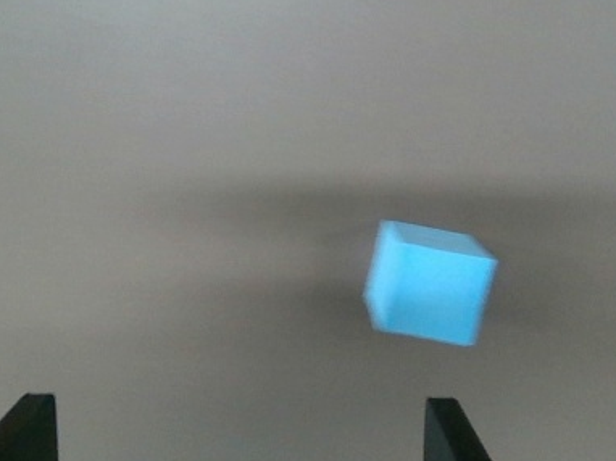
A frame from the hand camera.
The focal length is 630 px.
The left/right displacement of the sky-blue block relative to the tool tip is 4 inches to the right.
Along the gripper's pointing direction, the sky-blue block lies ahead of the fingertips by 9 inches.
